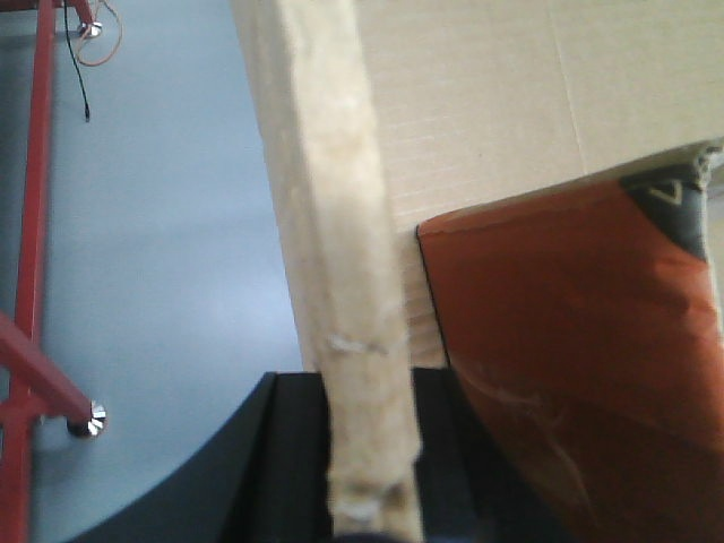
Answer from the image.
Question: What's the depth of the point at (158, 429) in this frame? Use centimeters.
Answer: ~101.5 centimeters.

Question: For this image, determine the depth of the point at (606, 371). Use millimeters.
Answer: ~157 millimeters.

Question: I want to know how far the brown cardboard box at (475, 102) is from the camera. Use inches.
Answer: ~10.6 inches.

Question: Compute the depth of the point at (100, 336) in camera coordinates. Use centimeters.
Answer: ~103.7 centimeters.

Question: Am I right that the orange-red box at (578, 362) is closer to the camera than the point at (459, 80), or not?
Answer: Yep.

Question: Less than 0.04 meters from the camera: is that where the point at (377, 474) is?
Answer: Nope.

